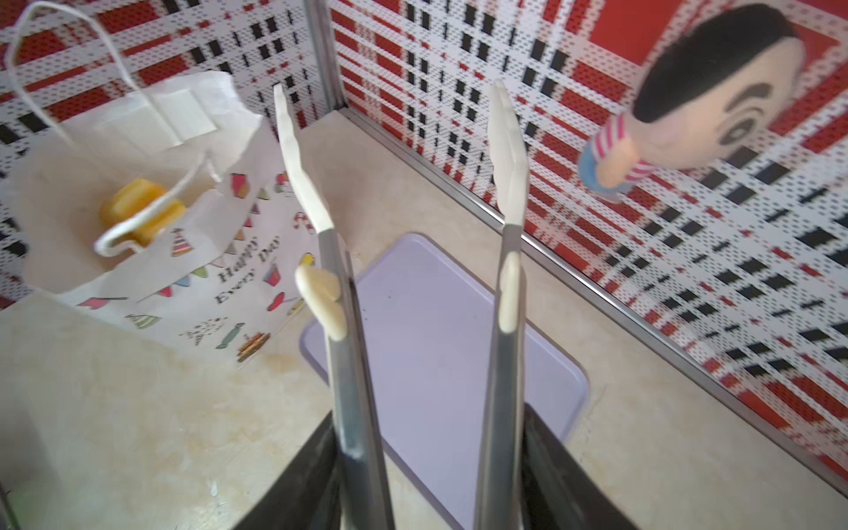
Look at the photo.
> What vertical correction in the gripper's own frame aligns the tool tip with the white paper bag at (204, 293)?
The up/down offset of the white paper bag at (204, 293) from the tool axis, in the end effector's frame, is 2.7 inches down.
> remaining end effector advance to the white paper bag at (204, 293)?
The gripper's remaining advance to be level with the white paper bag is 7.1 inches.
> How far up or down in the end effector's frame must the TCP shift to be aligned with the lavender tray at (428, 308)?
The TCP, moving up or down in the gripper's frame to center on the lavender tray at (428, 308), needs to go 7.8 inches down.
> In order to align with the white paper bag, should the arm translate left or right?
With the gripper as reference, the white paper bag sits to the left.
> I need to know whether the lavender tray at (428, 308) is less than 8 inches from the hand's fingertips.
No
